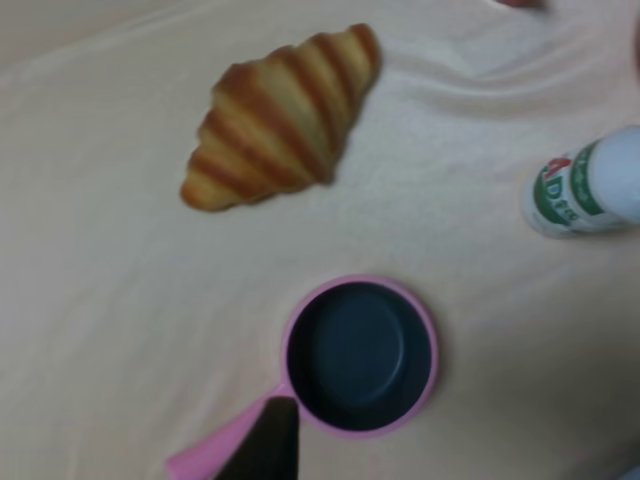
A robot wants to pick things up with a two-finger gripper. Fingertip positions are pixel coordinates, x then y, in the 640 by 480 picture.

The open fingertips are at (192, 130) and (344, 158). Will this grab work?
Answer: Yes

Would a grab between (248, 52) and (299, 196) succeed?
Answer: Yes

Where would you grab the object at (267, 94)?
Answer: [[209, 78], [348, 146]]

